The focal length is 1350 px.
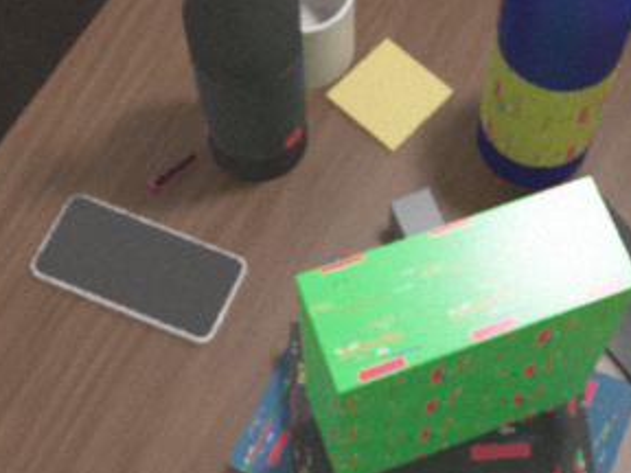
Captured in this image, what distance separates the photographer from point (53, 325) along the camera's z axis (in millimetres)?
993

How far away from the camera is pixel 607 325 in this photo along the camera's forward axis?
737 mm

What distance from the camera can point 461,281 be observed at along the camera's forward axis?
0.688 m

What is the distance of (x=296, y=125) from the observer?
0.981 metres

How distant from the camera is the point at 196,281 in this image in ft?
3.262

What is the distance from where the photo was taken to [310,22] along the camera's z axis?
1080mm

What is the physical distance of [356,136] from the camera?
3.429 feet
